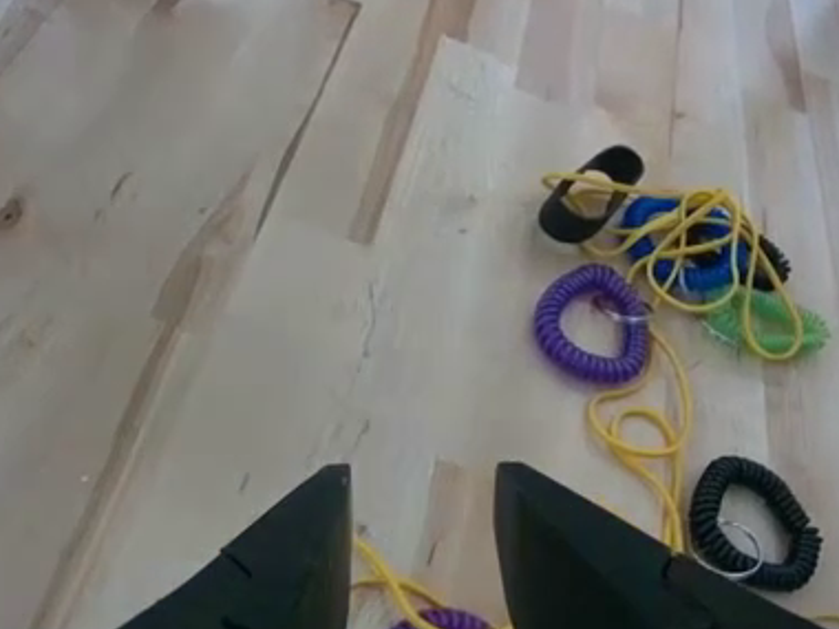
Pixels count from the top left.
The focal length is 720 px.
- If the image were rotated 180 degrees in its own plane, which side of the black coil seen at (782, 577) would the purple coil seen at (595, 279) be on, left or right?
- right
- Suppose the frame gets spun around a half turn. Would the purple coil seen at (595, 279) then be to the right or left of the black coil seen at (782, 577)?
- right
